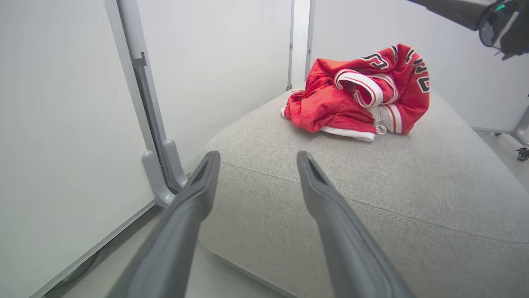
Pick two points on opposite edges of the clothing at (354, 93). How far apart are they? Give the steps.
True size ~ 13.9 cm
Edge pixels: (349, 61), (363, 139)
Apparent size = sqrt((363 - 349)**2 + (139 - 61)**2) = 79 px
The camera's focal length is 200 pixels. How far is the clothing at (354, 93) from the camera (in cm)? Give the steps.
Distance from the camera = focal length * true size / apparent size = 200 * 13.9 / 79 = 35.2 cm
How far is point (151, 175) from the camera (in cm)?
60.6
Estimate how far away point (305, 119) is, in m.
0.349
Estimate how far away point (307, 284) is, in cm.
31.8
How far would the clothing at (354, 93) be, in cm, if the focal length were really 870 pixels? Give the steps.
Distance from the camera = focal length * true size / apparent size = 870 * 13.9 / 79 = 153.1 cm
